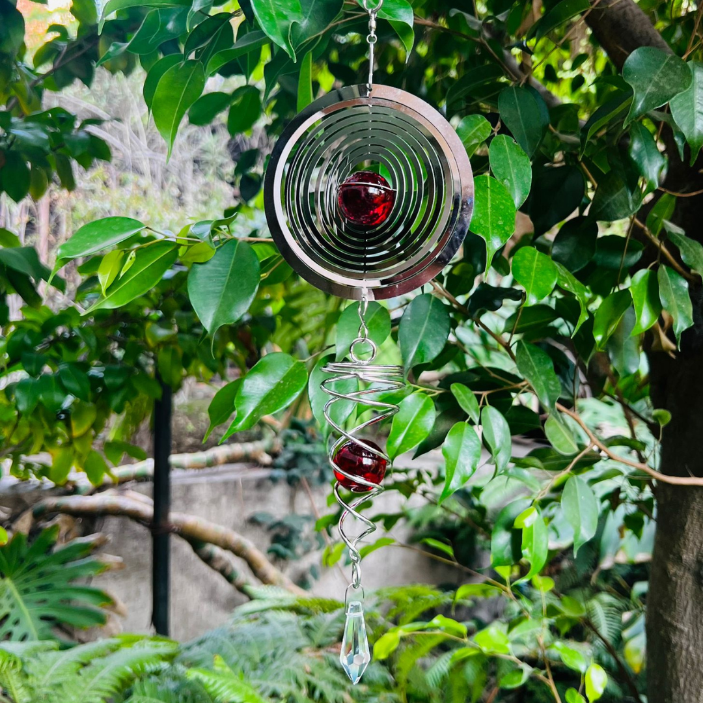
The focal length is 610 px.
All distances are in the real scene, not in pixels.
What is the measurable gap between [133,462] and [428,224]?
4.61 ft

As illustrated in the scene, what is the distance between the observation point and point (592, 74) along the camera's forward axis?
1.50 m

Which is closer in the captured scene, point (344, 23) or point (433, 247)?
point (433, 247)

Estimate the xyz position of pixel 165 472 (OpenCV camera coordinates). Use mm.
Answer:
(-408, 265, 1331)

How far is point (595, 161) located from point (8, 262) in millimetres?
755

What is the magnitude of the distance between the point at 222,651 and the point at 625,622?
42.1 inches

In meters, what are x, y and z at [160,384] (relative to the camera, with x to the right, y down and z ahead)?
(-0.38, 0.07, 1.22)

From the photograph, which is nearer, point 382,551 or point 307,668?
point 307,668

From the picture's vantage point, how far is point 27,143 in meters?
0.90

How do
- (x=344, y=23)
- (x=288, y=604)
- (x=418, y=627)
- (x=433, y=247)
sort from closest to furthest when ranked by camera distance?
(x=433, y=247) → (x=344, y=23) → (x=418, y=627) → (x=288, y=604)

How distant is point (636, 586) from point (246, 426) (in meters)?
1.56

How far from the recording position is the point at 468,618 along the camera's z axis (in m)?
2.03

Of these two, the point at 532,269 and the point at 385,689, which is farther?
the point at 385,689

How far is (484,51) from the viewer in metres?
0.72

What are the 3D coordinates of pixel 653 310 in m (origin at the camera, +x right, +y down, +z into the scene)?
(0.30, -0.04, 0.60)

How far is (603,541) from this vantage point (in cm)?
157

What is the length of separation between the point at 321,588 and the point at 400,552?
0.30 m

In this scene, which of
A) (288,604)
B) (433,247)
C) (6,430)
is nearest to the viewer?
(433,247)

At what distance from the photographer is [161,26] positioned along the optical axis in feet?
1.92

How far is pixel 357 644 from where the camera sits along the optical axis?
0.48m

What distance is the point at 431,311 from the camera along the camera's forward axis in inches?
23.4

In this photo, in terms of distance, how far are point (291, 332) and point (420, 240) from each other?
90 cm

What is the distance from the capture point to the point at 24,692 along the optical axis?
96 cm
